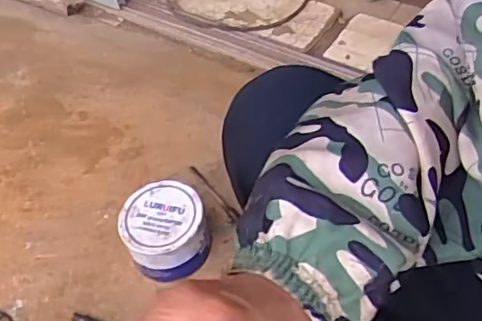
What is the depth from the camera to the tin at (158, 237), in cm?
87.2
